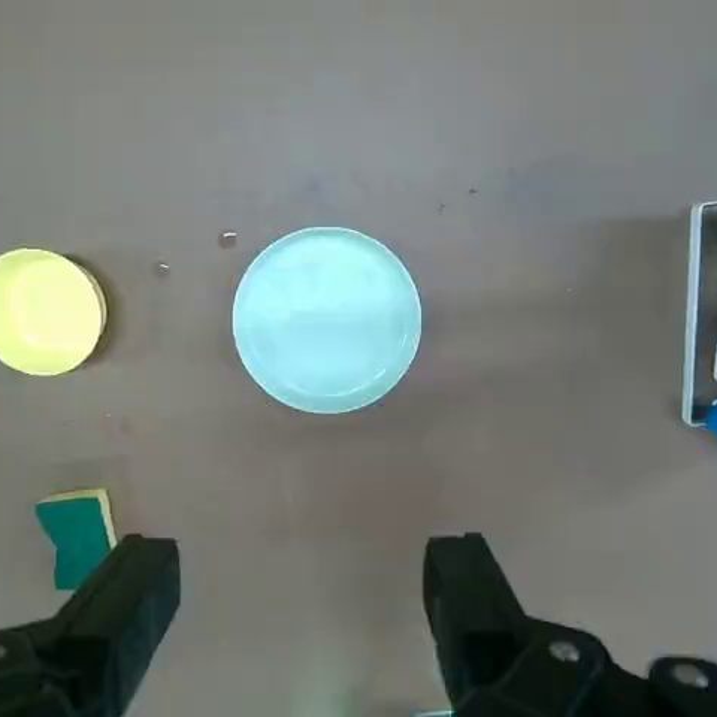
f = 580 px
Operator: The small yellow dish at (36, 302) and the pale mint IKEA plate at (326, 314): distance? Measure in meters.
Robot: Around 0.286 meters.
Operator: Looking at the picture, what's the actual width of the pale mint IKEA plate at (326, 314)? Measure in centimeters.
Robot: Around 18.2 centimeters.
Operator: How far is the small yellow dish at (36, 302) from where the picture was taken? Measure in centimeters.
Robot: Around 56.7 centimeters.
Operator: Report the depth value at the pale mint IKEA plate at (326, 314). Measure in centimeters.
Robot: Around 57.7 centimeters.
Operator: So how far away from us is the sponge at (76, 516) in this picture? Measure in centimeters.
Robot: Around 59.4 centimeters.
